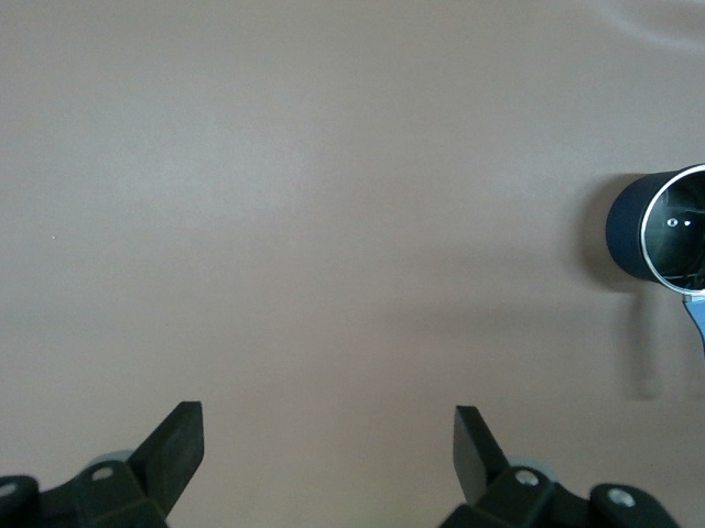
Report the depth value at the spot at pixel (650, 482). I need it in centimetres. It's about 68.7 centimetres away.
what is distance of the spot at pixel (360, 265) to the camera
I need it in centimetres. I'd estimate 63.4 centimetres.
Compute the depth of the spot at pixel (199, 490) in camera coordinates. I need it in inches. I'd estimate 26.6 inches.
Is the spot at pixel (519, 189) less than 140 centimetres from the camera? Yes.
